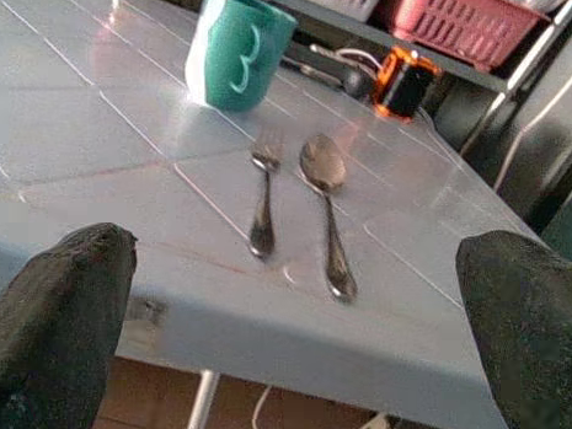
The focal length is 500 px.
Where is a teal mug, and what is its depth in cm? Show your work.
Pixel: (241, 51)
Opposite edges: (194, 36), (277, 68)
Size in pixels = √((277 − 194)² + (68 − 36)²) = 89 px
Physical size ≈ 7.7 cm
Distance from the camera = focal length × physical size ÷ size in pixels = 500 × 7.7 ÷ 89 = 43.3 cm
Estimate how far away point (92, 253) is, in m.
0.083
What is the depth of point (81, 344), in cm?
7.5
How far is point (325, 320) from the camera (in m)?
0.242
